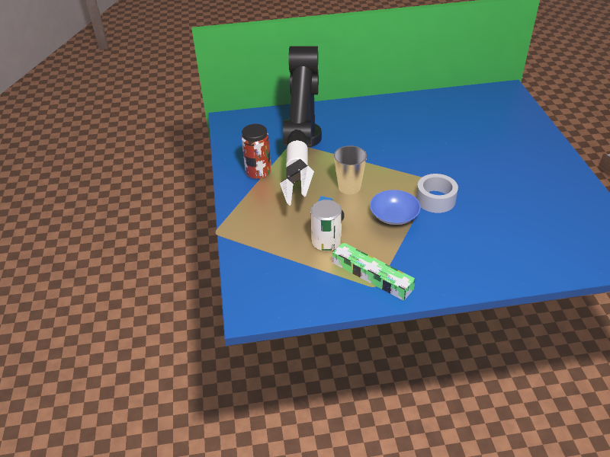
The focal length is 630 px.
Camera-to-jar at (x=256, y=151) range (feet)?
5.5 feet.

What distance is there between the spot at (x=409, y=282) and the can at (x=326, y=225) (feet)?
0.8 feet.

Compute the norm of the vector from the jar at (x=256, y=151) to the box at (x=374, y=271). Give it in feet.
1.6 feet.

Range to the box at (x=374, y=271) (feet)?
4.7 feet.

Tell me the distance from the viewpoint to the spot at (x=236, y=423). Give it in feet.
6.6 feet.

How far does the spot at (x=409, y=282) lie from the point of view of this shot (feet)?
4.6 feet.

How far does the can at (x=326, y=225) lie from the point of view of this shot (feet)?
4.9 feet.

